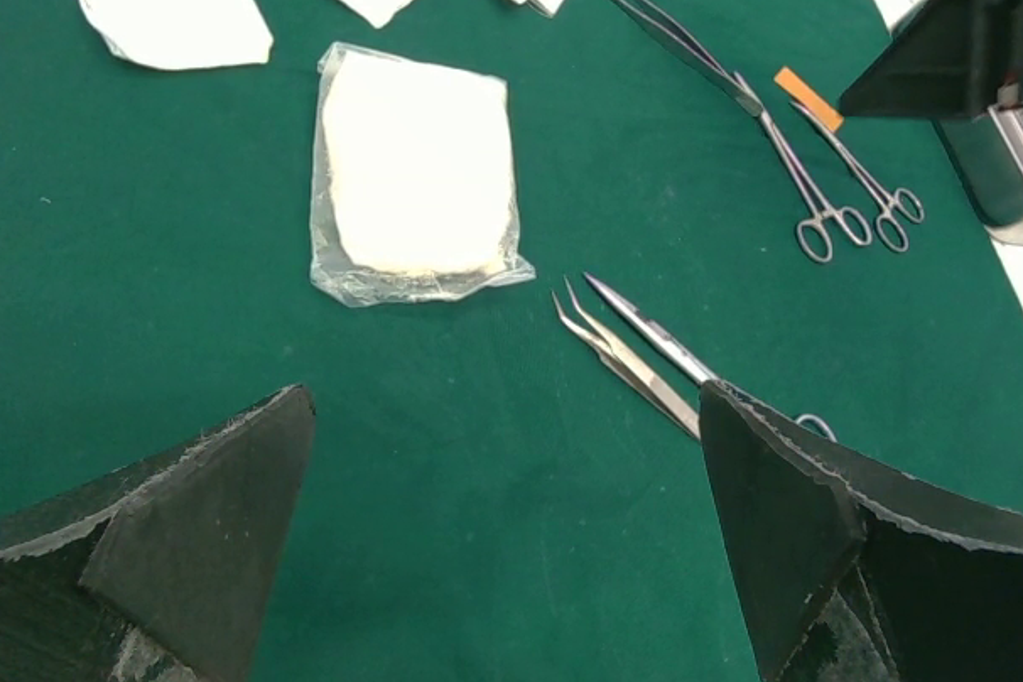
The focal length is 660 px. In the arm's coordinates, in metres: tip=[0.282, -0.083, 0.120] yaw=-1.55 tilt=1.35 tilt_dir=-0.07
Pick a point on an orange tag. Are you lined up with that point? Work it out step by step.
Orange tag: at (804, 93)
Spot straight below the gripper: (395, 482)
Gap right in the image ≈ 0.261 m
Gap up in the image ≈ 0.293 m
Image right, in the arm's axes = (cos(yaw), sin(yaw)) = (cos(-1.55), sin(-1.55)) = (0.021, -1.000)
Image up, in the arm's axes = (-sin(yaw), cos(yaw)) = (1.000, 0.021)
Move = gap right * image right + gap up * image up = 0.261 * (0.021, -1.000) + 0.293 * (1.000, 0.021) = (0.298, -0.255) m
Goal = tip + move = (0.282, -0.083) + (0.298, -0.255) = (0.580, -0.338) m
Distance to move = sqrt(0.298^2 + (-0.255)^2) = 0.392 m
Lined up (within 0.02 m)? 0.392 >= 0.02, so no
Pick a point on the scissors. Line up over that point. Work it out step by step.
Scissors: at (900, 201)
Spot straight below the gripper: (395, 482)
Gap right in the image ≈ 0.336 m
Gap up in the image ≈ 0.222 m
Image right, in the arm's axes = (cos(yaw), sin(yaw)) = (cos(-1.55), sin(-1.55)) = (0.021, -1.000)
Image up, in the arm's axes = (-sin(yaw), cos(yaw)) = (1.000, 0.021)
Move = gap right * image right + gap up * image up = 0.336 * (0.021, -1.000) + 0.222 * (1.000, 0.021) = (0.229, -0.331) m
Goal = tip + move = (0.282, -0.083) + (0.229, -0.331) = (0.511, -0.414) m
Distance to move = sqrt(0.229^2 + (-0.331)^2) = 0.402 m
Lined up already (within 0.02 m)? 0.402 >= 0.02, so no
